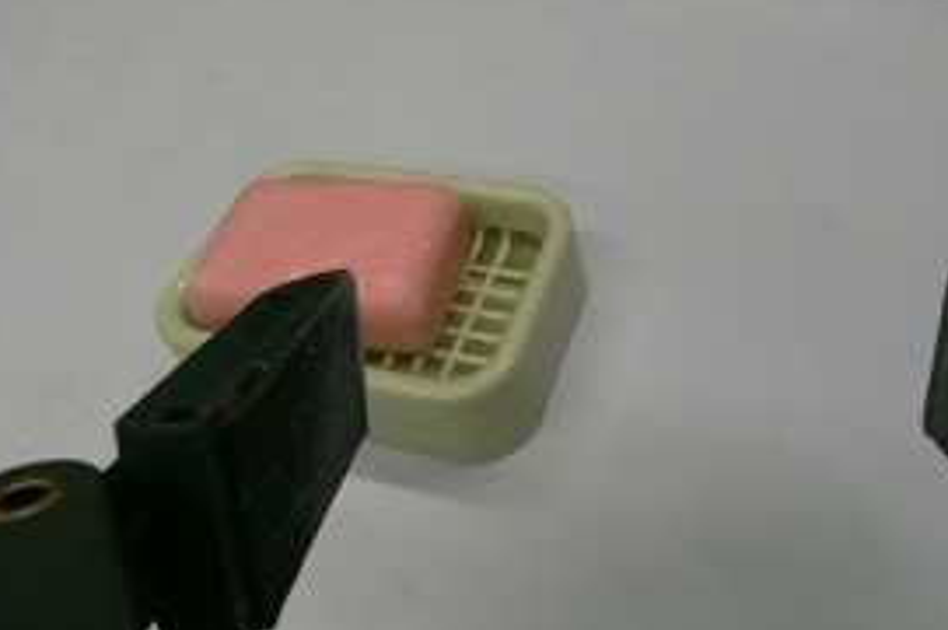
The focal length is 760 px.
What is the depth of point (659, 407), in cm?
23.0
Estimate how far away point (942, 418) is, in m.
0.100
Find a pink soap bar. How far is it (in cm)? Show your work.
Position in the image: (386, 229)
Endpoints: (210, 241), (460, 273)
Apparent size = √((460 - 210)² + (273 - 241)²) = 252 px
Real size ≈ 7.8 cm
Depth = focal length · real size / apparent size = 760 · 7.8 / 252 = 23.5 cm
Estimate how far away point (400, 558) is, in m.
0.209
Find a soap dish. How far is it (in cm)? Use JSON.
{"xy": [456, 397], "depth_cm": 20.3}
